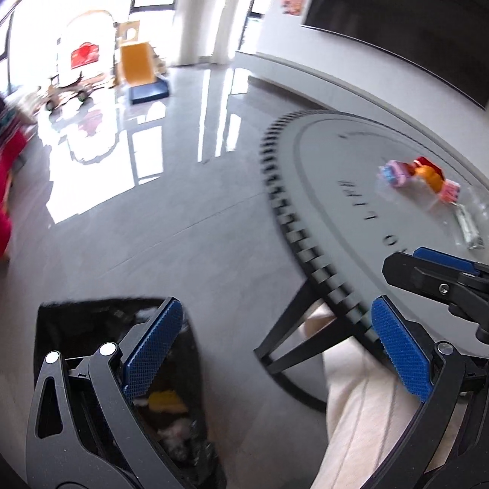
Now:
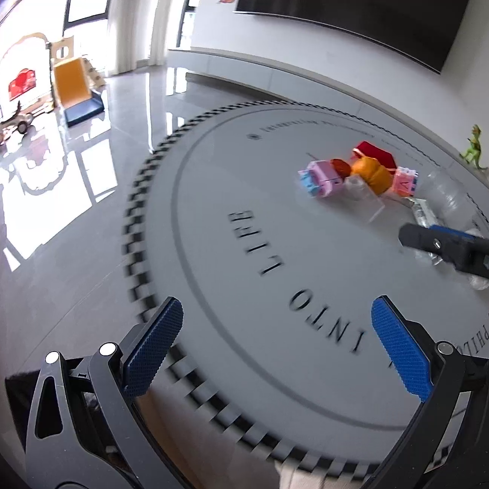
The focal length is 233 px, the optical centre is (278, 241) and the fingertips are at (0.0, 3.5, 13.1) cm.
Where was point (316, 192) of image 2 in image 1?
[393, 182]
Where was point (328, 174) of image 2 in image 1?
[403, 170]
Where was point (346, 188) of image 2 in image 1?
[412, 183]
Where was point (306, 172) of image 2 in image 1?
[386, 166]
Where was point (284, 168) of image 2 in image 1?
[366, 163]
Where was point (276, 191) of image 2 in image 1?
[366, 175]
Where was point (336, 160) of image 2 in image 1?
[405, 163]
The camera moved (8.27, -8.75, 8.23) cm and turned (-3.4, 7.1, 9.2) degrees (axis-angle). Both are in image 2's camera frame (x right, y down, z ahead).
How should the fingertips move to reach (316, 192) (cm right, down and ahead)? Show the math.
Match in image 1: (393, 182)
Lens distortion: too large to triangulate
Depth by eye ≈ 28.8 cm
Right of the camera = (x − centre x) × depth ÷ focal length = (316 − 278) × 28.8 ÷ 233 = 4.7 cm
Down from the camera = (y − centre y) × depth ÷ focal length = (192 − 241) × 28.8 ÷ 233 = -6.1 cm
Offset = (right, down, depth) − fingertips = (4.7, -6.1, 28.8) − (0.0, 3.5, 13.1) = (4.7, -9.6, 15.7) cm
Is that point where the fingertips would close? no
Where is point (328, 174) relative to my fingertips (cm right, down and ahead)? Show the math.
Match in image 1: (403, 170)
Lens distortion: too large to triangulate
Depth by eye ≈ 27.6 cm
Right of the camera ≈ 6.2 cm
Down from the camera ≈ -8.2 cm
Offset = (right, down, depth) − fingertips = (6.2, -8.2, 27.6) − (0.0, 3.5, 13.1) = (6.2, -11.7, 14.5) cm
Is that point where the fingertips would close? no
